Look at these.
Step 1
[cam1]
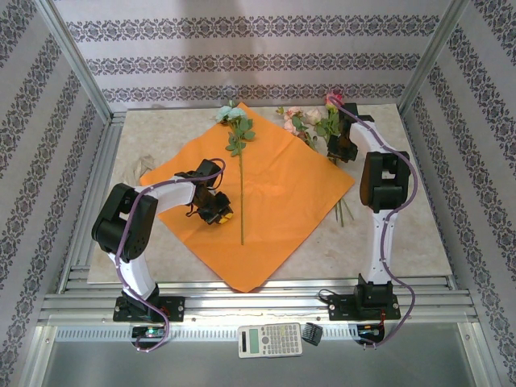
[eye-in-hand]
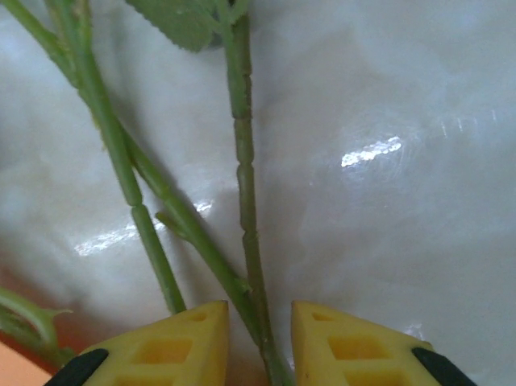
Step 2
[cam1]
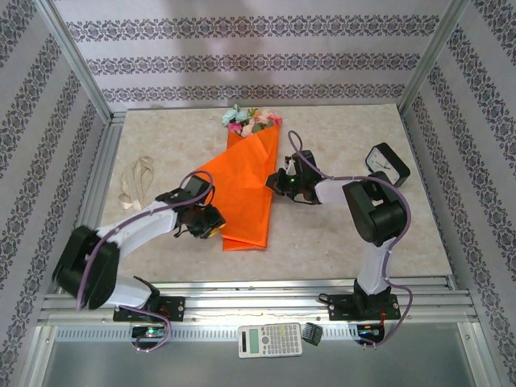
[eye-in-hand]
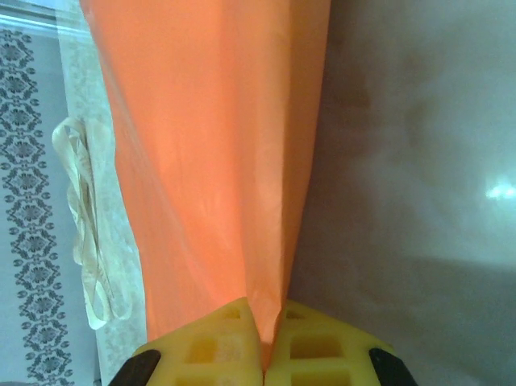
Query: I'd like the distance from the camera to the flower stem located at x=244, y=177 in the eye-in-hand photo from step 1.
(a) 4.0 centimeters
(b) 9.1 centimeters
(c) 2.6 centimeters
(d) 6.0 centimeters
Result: b
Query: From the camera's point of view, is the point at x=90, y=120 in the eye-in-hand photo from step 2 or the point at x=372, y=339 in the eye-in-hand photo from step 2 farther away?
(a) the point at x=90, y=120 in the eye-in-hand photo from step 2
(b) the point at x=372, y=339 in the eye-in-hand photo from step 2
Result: a
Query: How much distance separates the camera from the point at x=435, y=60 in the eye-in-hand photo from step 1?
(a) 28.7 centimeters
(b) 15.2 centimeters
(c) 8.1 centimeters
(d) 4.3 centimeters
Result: c
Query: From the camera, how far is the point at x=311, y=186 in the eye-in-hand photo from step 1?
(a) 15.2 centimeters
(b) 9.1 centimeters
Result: b
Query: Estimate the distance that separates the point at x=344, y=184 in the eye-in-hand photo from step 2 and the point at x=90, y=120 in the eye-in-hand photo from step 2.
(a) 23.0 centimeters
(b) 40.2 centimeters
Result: b
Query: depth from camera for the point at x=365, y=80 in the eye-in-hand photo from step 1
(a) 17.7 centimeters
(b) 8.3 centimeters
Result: b
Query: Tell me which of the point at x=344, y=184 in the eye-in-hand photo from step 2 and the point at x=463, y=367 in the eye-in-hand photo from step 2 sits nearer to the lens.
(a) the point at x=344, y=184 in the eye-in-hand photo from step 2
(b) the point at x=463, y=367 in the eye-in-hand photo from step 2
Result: b
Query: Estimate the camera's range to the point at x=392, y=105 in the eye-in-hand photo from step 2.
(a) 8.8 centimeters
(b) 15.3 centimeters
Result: a
